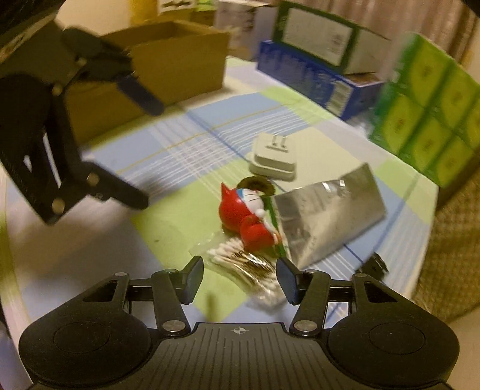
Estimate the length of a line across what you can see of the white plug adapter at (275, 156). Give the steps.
True size ≈ 6.0 cm
Edge pixels: (250, 153), (296, 160)
Size in pixels = sqrt((296 - 250)^2 + (160 - 153)^2) = 47 px
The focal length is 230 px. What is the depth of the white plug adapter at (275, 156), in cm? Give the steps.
Depth = focal length * true size / size in pixels = 230 * 6.0 / 47 = 29.4 cm
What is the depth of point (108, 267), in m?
0.18
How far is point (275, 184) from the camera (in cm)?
27.9
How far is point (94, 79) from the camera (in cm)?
12.7
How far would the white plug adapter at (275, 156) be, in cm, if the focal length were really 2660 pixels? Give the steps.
Depth = focal length * true size / size in pixels = 2660 * 6.0 / 47 = 339.6 cm
